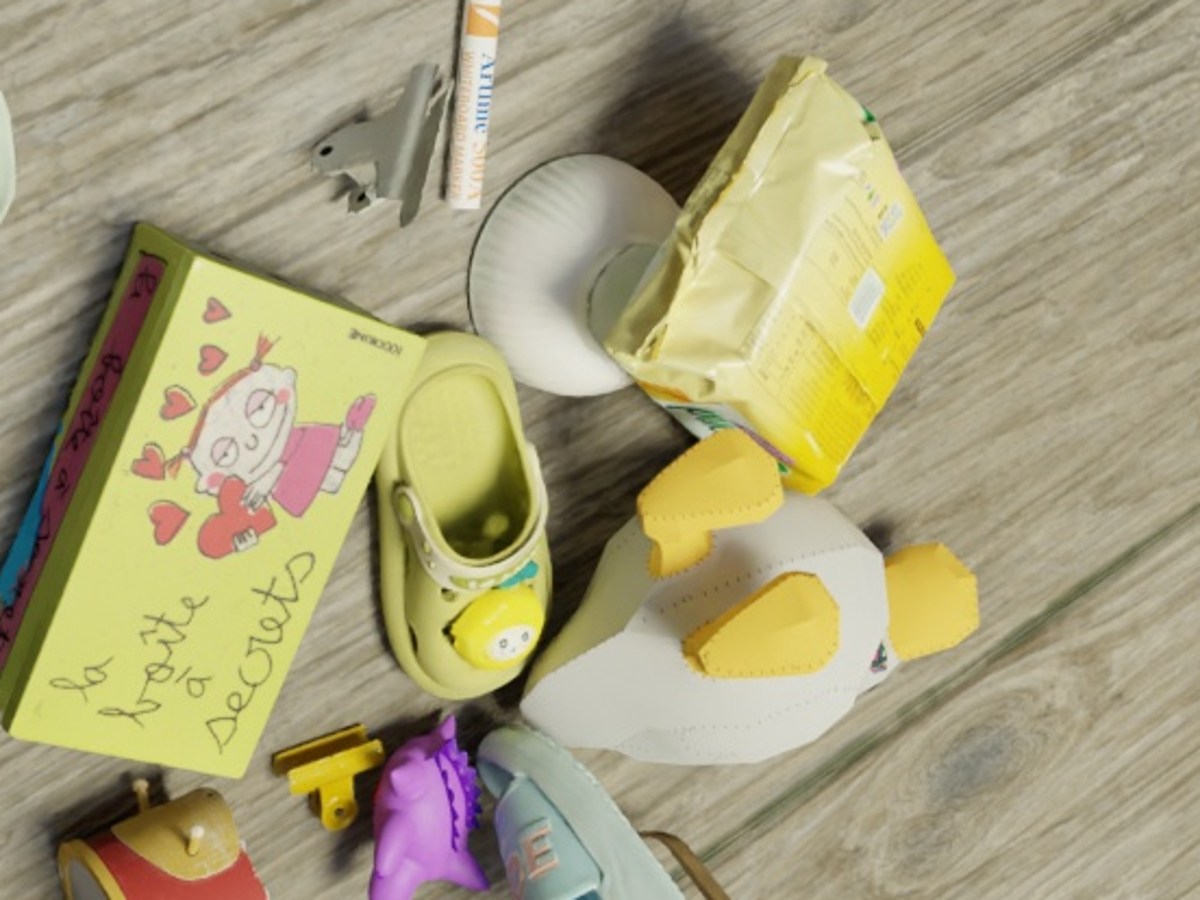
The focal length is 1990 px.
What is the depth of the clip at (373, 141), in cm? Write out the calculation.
Edges: (315, 168), (440, 74)
Real span ≈ 6.9 cm
Span in the image = √((440 − 315)² + (168 − 74)²) = 156 px
Distance from the camera = focal length × real span ÷ span in the image = 1990 × 6.9 ÷ 156 = 88.0 cm
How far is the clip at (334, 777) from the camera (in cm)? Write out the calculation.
Edges: (278, 751), (351, 823)
Real span ≈ 5.2 cm
Span in the image = √((351 − 278)² + (823 − 751)²) = 103 px
Distance from the camera = focal length × real span ÷ span in the image = 1990 × 5.2 ÷ 103 = 100.5 cm
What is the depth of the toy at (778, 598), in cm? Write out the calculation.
Edges: (656, 474), (963, 641)
Real span ≈ 17.7 cm
Span in the image = √((963 − 656)² + (641 − 474)²) = 349 px
Distance from the camera = focal length × real span ÷ span in the image = 1990 × 17.7 ÷ 349 = 100.9 cm
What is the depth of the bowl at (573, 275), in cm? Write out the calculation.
Edges: (599, 154), (533, 389)
Real span ≈ 11.7 cm
Span in the image = √((599 − 533)² + (389 − 154)²) = 244 px
Distance from the camera = focal length × real span ÷ span in the image = 1990 × 11.7 ÷ 244 = 95.4 cm
